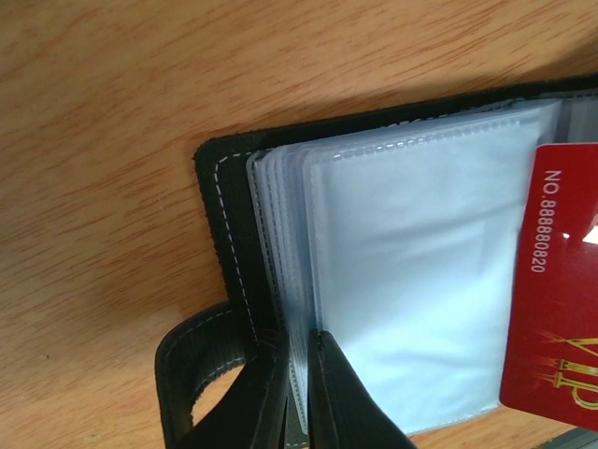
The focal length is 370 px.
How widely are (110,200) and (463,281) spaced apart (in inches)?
3.46

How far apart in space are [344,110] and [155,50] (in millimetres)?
39

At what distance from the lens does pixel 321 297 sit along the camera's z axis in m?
0.089

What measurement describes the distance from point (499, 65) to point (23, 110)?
0.325 ft

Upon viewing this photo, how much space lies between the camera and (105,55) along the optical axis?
6.6cm

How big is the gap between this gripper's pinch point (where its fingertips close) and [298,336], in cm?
0.5

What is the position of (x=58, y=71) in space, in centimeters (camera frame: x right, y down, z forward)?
(-4.3, -2.7, 6.6)

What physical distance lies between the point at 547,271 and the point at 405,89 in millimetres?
60

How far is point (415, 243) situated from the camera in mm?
88

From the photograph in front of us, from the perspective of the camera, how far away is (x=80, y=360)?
0.092 metres

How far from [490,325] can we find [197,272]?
8.3 centimetres

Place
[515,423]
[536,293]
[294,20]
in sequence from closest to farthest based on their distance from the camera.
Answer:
1. [294,20]
2. [536,293]
3. [515,423]

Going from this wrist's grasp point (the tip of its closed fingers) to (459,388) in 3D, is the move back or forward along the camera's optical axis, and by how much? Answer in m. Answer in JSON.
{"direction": "forward", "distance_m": 0.018}

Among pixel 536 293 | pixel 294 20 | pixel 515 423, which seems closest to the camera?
pixel 294 20

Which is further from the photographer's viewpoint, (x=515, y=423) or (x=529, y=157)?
(x=515, y=423)

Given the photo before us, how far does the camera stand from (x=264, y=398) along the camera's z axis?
6.2 centimetres

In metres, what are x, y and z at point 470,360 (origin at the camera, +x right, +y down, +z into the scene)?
(0.052, 0.042, 0.109)

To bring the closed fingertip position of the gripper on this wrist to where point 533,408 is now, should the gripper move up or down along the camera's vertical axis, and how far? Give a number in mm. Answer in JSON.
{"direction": "down", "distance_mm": 24}

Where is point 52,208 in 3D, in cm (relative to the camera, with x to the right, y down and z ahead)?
(-5.1, -0.3, 7.5)

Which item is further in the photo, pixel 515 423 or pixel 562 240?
pixel 515 423

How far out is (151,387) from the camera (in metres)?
0.101

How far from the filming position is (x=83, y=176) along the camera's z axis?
0.074 m

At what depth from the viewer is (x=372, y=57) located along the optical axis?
0.076 meters

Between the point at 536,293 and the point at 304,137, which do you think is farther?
the point at 536,293

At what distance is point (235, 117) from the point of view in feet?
0.248

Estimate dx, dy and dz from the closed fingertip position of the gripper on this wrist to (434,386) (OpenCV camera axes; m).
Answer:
(0.042, 0.017, 0.016)

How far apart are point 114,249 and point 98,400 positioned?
4.8cm
